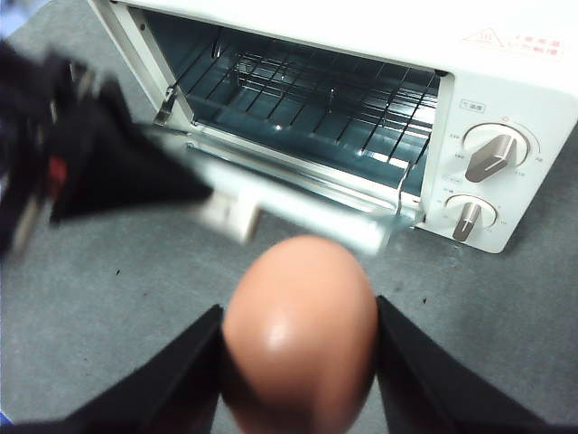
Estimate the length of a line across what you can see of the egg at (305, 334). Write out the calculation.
Real span ~ 3.9 cm
Edge pixels: (223, 334), (376, 334)
Apparent span = 376 - 223 = 153 px
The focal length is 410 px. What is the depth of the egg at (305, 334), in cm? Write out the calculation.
Depth = focal length * real span / apparent span = 410 * 3.9 / 153 = 10.5 cm
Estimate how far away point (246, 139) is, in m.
0.435
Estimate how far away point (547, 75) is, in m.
0.199
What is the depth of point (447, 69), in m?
0.218
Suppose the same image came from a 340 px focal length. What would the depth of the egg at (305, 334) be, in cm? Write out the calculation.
Depth = focal length * real span / apparent span = 340 * 3.9 / 153 = 8.7 cm
